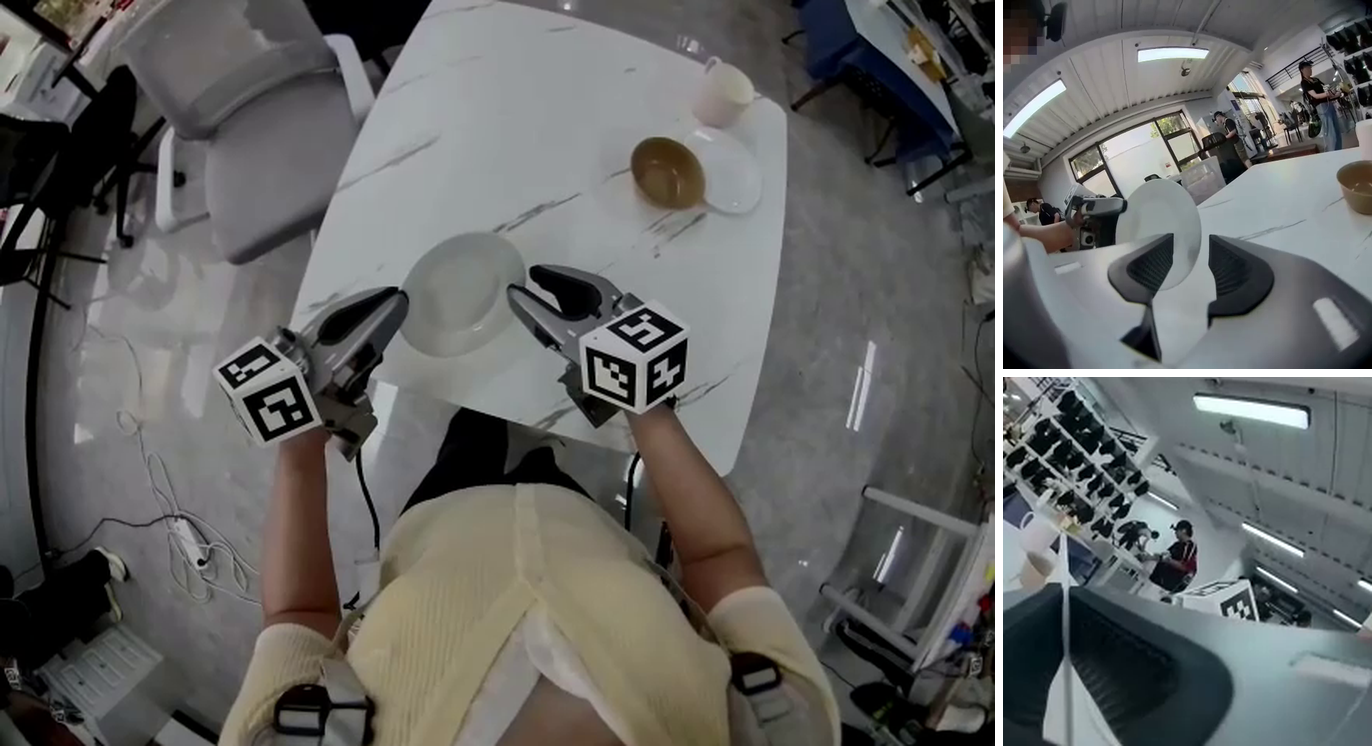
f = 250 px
Question: Depth order question: does the spot at pixel (1141, 410) come after the spot at pixel (1052, 418) going away from the camera?
Answer: yes

Question: Depth order question: does the spot at pixel (1160, 381) come after the spot at pixel (1178, 465) going away from the camera?
Answer: no

Question: Depth order question: does the spot at pixel (1239, 394) come after the spot at pixel (1056, 411) going away from the camera?
Answer: yes

